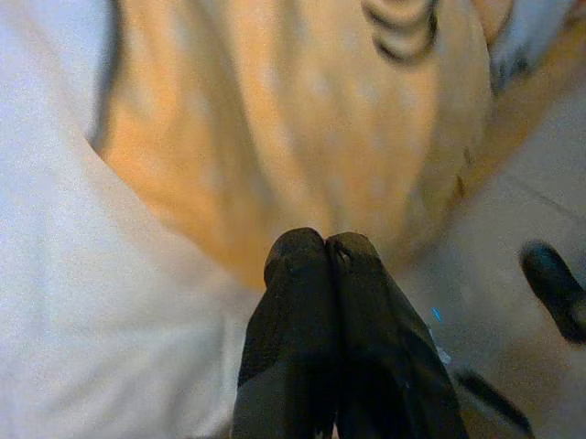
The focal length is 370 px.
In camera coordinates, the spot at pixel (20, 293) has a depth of 210 millimetres.
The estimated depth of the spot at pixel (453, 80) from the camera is 223 millimetres.
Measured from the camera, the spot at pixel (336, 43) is 182 millimetres away.
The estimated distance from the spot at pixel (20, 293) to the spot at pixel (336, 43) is 220 millimetres.
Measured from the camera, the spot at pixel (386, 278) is 73 millimetres away.
